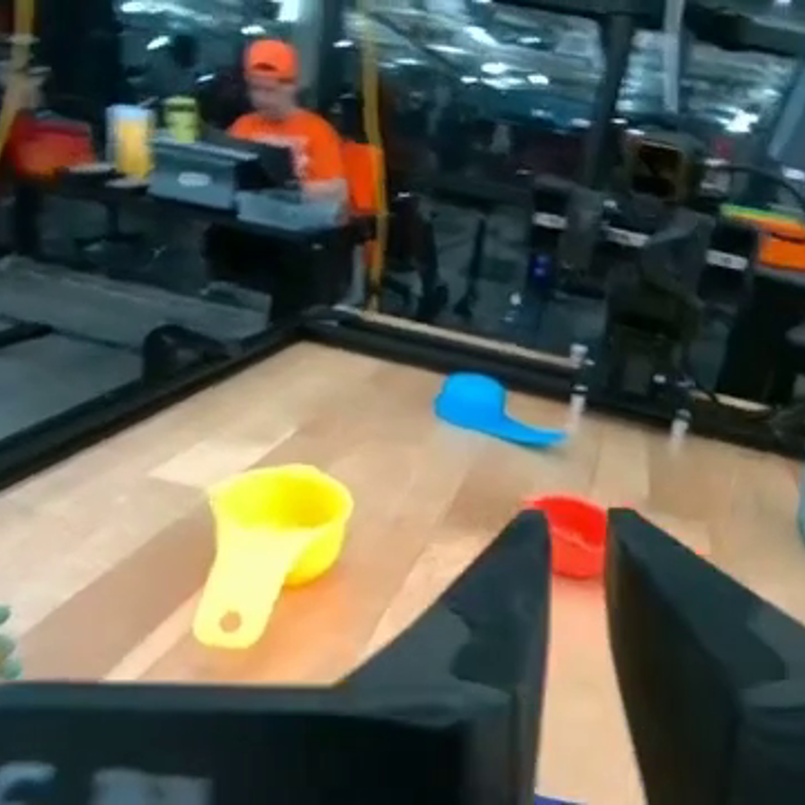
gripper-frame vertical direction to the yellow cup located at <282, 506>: down
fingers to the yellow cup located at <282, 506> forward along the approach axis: 28 centimetres
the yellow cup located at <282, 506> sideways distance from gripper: left 14 centimetres
